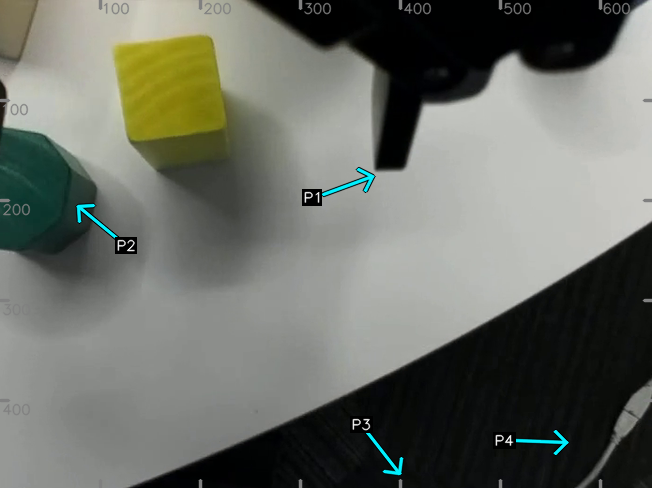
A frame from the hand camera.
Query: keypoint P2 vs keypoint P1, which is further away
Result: Keypoint P1.
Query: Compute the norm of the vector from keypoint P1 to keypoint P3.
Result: Roughly 84.7 centimeters.
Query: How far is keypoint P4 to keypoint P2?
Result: Roughly 98.9 centimeters.
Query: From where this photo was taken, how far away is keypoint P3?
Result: Roughly 102.6 centimeters.
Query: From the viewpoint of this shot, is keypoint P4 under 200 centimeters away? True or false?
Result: True.
